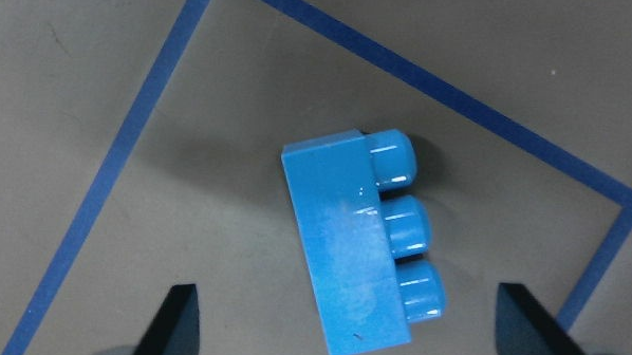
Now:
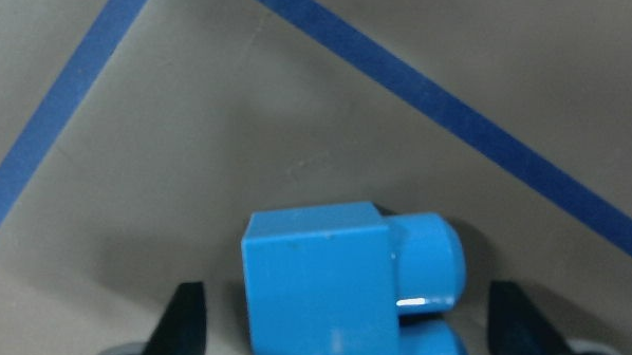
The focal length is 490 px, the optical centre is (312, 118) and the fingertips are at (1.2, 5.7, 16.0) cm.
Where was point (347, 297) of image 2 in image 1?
[346, 179]
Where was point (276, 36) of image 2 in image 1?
[286, 29]
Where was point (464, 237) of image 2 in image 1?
[415, 142]
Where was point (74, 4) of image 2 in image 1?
[158, 19]
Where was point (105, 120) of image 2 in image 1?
[185, 91]
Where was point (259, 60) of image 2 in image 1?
[277, 45]
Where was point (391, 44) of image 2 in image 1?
[361, 28]
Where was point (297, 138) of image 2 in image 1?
[306, 93]
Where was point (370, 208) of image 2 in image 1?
[356, 132]
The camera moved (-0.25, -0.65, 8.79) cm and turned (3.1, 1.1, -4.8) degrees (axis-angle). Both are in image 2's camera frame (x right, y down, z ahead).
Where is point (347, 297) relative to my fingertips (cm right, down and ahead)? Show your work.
In image 1: (346, 179)
Lens distortion: small
With the camera's turn undone = (346, 179) rotated by (-3.1, -1.1, 4.8) degrees = (330, 208)
Disparity in y = 208 − 297 = -89 px
Pixels from centre = 208 − 118 = 90 px
Depth = (focal length × move down − pixels from centre × move ahead) ÷ disparity = (490 × (-0.65) − 90 × 8.79) ÷ (-89) = (-318.5 − 791.1) ÷ (-89) = -1109.6 ÷ (-89) = 12.5 cm
Right of the camera = (x − centre x) × depth ÷ focal length = (347 − 312) × 12.5 ÷ 490 = 0.9 cm
Down from the camera = (y − centre y) × depth ÷ focal length = (297 − 118) × 12.5 ÷ 490 = 4.6 cm
Offset = (right, down, depth) − fingertips = (0.9, 4.6, 12.5) − (1.2, 5.7, 16.0) = (-0.3, -1.1, -3.5) cm
Would the fingertips close on that exact spot? maybe
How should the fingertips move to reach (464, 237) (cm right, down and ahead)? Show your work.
In image 1: (415, 142)
Lens distortion: small
With the camera's turn undone = (415, 142) rotated by (-3.1, -1.1, 4.8) degrees = (402, 177)
Disparity in x = 402 − 464 = -62 px
Pixels from centre = 402 − 312 = 90 px
Depth = (focal length × move right − pixels from centre × move ahead) ÷ disparity = (490 × (-0.25) − 90 × 8.79) ÷ (-62) = (-122.5 − 791.1) ÷ (-62) = -913.6 ÷ (-62) = 14.7 cm
Right of the camera = (x − centre x) × depth ÷ focal length = (464 − 312) × 14.7 ÷ 490 = 4.6 cm
Down from the camera = (y − centre y) × depth ÷ focal length = (237 − 118) × 14.7 ÷ 490 = 3.6 cm
Offset = (right, down, depth) − fingertips = (4.6, 3.6, 14.7) − (1.2, 5.7, 16.0) = (3.4, -2.1, -1.3) cm
Would the fingertips close on that exact spot? no
